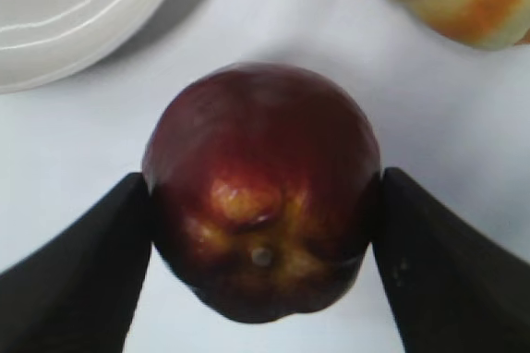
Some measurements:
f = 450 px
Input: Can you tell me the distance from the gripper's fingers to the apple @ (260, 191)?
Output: roughly 25 mm
